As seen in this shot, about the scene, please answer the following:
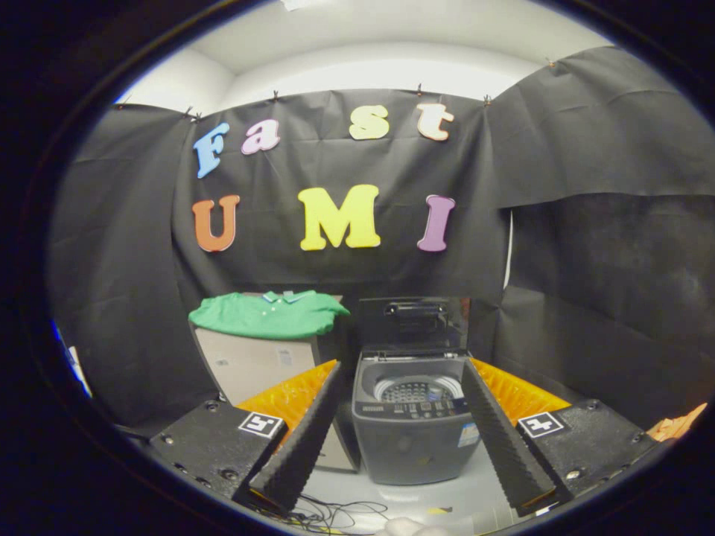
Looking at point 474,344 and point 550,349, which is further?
point 474,344

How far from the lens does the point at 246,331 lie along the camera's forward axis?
45.8 cm

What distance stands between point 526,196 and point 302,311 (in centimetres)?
84.8

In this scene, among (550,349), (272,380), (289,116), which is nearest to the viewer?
(272,380)

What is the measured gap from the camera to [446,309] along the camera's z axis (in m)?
0.692

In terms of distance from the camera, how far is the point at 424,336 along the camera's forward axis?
28.01 inches

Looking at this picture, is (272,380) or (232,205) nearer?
(272,380)

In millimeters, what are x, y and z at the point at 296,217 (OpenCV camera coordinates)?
(-283, -258, 1035)

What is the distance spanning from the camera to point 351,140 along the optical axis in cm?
96.3

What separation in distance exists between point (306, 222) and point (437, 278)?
67.9cm

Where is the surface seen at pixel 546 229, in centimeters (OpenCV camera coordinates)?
(68.1, -17.0, 67.0)

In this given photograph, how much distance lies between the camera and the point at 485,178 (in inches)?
36.47

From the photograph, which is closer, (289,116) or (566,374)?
(566,374)

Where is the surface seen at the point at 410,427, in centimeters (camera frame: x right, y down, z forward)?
(9.8, 43.2, 43.3)

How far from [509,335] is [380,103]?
1.424 metres

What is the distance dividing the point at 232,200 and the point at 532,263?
141.0 centimetres

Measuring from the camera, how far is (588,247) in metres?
0.462

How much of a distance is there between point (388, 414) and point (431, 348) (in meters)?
0.317

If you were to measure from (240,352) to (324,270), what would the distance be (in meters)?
0.653

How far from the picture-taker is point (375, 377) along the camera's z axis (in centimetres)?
67.2

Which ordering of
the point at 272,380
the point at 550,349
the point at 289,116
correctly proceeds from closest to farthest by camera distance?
the point at 272,380, the point at 550,349, the point at 289,116

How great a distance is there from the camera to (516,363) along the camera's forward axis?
0.802 m

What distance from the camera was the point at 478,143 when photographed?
2.967ft
